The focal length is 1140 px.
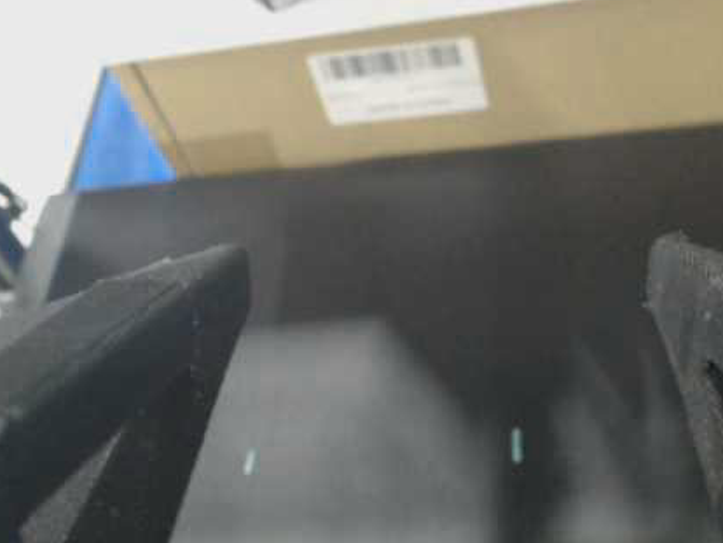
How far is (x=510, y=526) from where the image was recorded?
1.247 feet

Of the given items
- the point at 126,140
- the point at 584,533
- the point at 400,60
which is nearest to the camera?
the point at 584,533

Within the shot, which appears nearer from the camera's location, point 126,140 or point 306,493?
point 306,493

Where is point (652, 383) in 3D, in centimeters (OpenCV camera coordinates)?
(10.3, 4.0, 39.9)

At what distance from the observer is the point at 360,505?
39.9cm

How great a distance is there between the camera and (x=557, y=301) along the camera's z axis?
16.97 inches

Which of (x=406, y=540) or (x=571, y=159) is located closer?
(x=406, y=540)

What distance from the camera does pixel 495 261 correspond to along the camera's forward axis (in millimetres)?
450

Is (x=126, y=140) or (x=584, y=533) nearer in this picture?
(x=584, y=533)

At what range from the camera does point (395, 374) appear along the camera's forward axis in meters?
0.429

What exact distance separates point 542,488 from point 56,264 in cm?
24.3

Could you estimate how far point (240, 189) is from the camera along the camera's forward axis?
1.673ft

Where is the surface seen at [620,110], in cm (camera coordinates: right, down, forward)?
(10.8, -6.7, 46.7)

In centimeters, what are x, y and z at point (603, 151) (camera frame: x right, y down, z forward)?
(10.2, -5.1, 47.2)

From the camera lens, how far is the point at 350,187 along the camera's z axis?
1.623 ft

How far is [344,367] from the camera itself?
0.436m

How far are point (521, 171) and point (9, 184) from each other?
0.298 metres

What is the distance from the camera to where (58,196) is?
0.535 metres

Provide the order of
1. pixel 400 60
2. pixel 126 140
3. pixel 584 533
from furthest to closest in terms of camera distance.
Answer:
pixel 126 140 → pixel 400 60 → pixel 584 533

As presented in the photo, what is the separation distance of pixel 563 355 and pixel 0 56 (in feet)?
1.420

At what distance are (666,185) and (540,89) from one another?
2.53 inches

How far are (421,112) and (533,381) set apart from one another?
0.132 meters

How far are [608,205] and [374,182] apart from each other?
4.04 inches
